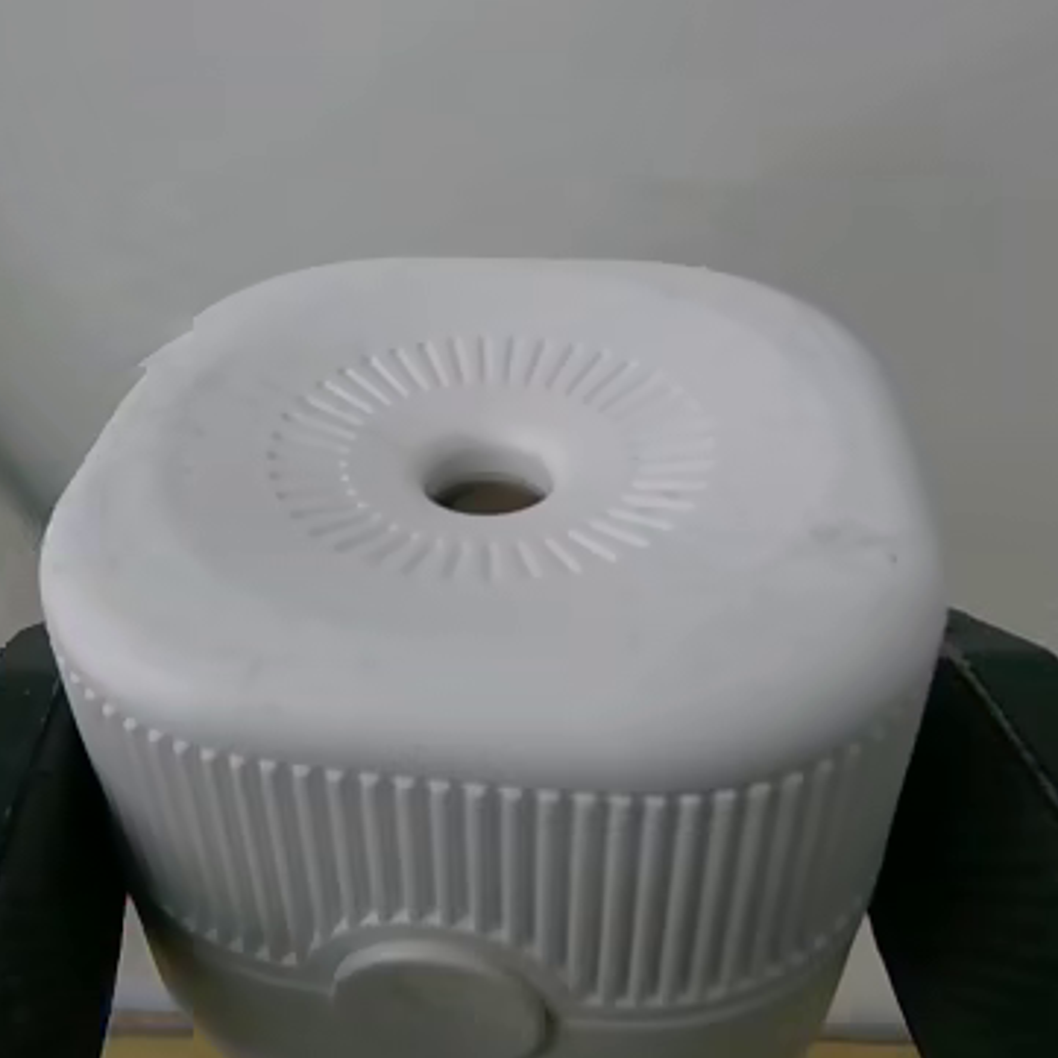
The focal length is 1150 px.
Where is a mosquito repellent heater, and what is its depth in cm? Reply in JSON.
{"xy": [493, 596], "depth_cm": 6.4}
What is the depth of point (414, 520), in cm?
7.1
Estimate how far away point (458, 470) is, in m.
0.08
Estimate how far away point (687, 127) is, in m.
0.18
